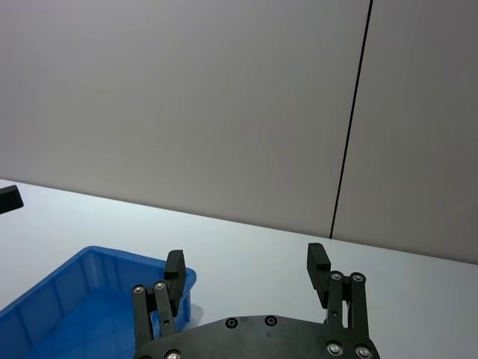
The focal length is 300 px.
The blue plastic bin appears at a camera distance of 41 cm.
